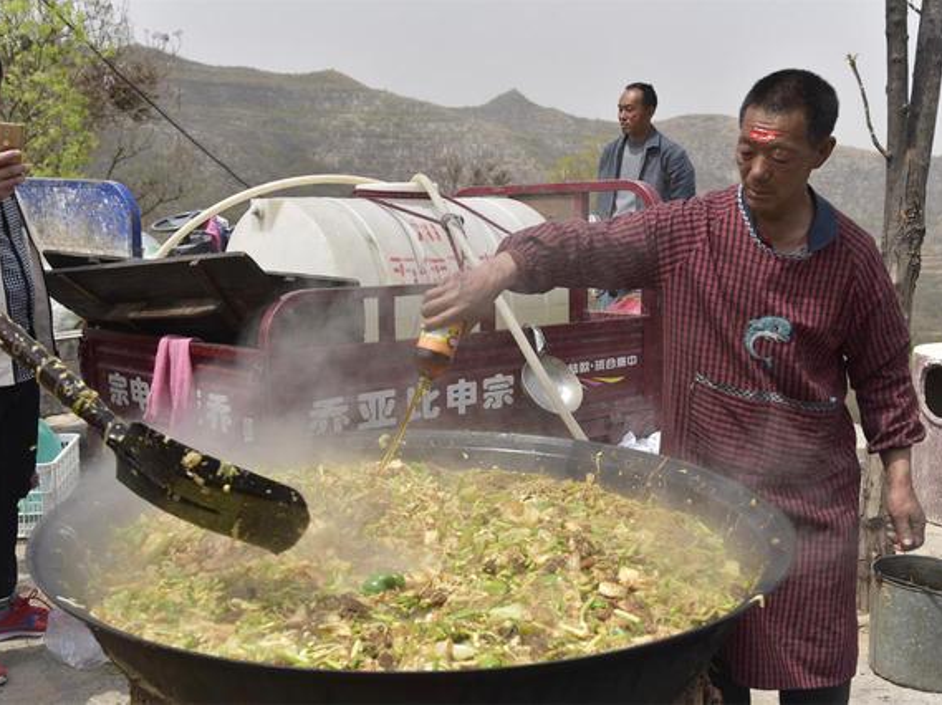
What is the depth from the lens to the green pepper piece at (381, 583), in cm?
218.0
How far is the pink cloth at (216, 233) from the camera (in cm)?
638.7
